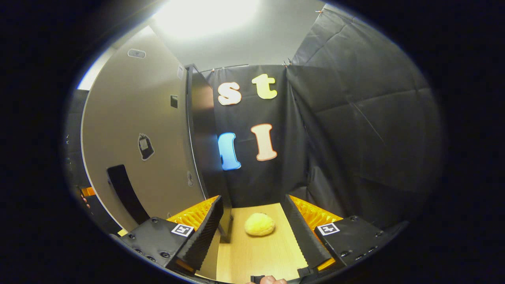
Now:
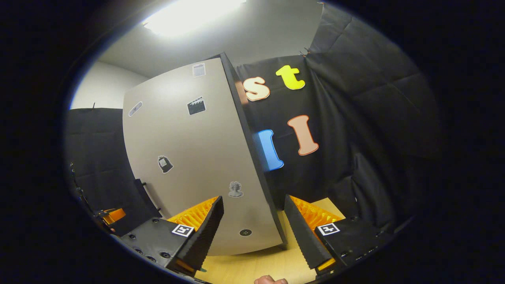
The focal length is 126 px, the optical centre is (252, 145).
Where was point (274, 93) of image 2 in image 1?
[244, 100]
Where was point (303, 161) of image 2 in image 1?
[259, 166]
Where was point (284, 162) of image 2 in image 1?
[241, 164]
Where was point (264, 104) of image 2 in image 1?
[233, 109]
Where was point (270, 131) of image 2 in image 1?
[233, 135]
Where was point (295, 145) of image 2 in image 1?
[255, 150]
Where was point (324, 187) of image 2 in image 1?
[279, 193]
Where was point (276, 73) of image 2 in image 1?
[252, 81]
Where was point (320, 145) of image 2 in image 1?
[279, 153]
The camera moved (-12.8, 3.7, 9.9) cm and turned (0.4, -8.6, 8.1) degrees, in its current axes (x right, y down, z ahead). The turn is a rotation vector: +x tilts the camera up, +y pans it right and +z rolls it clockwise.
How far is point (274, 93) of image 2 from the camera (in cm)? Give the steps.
Match in image 1: (244, 100)
Lens distortion: too large to triangulate
Depth by eye ≈ 80.3 cm
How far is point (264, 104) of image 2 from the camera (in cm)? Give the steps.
Match in image 1: (233, 109)
Lens distortion: too large to triangulate
Depth by eye ≈ 79.7 cm
